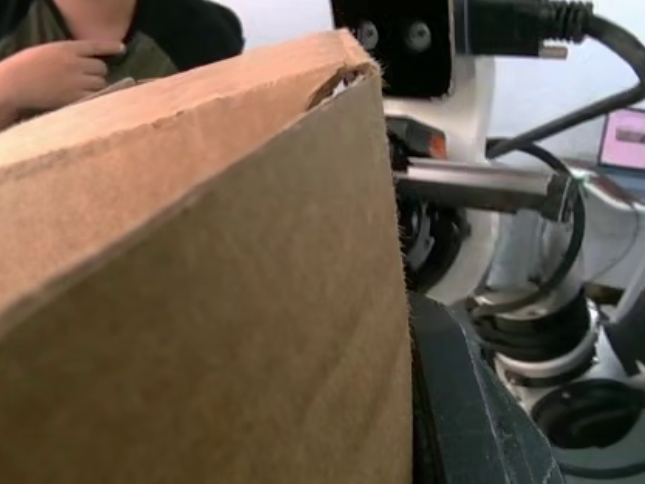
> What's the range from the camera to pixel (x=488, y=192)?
7.1 inches
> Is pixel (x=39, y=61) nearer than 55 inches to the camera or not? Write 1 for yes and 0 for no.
1
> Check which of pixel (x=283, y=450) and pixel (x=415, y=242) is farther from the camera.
pixel (x=415, y=242)
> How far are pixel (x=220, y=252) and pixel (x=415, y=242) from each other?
6.2 inches
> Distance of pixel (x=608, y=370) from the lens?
14.1 inches
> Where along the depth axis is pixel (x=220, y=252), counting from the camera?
2.1 inches
